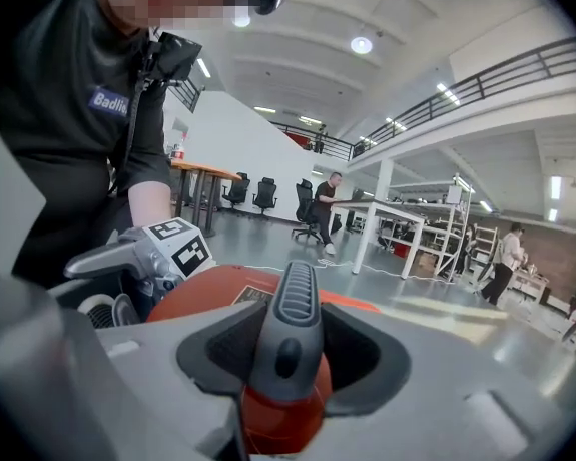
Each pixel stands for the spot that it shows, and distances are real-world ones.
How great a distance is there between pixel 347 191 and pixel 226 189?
4864 millimetres

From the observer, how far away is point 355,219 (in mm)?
7991

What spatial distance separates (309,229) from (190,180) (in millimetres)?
3343

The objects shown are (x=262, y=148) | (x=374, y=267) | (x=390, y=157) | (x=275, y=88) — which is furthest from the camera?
(x=275, y=88)

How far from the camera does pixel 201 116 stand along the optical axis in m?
3.231

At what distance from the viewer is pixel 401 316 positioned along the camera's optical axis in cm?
72.3

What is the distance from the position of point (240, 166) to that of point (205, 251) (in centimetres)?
407.7

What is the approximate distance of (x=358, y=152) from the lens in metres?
4.926

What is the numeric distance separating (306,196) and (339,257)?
4.283ft

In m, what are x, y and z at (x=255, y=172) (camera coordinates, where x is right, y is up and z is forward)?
(-0.873, 1.545, 3.865)

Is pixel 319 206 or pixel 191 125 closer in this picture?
pixel 319 206

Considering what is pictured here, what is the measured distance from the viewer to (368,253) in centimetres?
242.1

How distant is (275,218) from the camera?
4.240 m

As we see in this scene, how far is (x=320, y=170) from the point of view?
573.2cm

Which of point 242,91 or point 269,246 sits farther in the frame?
point 242,91

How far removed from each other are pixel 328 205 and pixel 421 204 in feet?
5.792

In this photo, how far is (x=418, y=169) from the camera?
3.352 metres

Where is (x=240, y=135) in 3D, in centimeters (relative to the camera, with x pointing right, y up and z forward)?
(-129.7, 254.4, 358.0)

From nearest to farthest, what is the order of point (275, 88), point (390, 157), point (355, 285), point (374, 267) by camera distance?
point (355, 285) < point (374, 267) < point (390, 157) < point (275, 88)

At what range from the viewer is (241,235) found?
2.011 meters

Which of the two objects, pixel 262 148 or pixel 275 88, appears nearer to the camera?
pixel 262 148

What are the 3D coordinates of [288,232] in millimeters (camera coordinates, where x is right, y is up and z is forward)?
(0, -30, 2910)

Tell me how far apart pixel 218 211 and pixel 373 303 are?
3792 mm
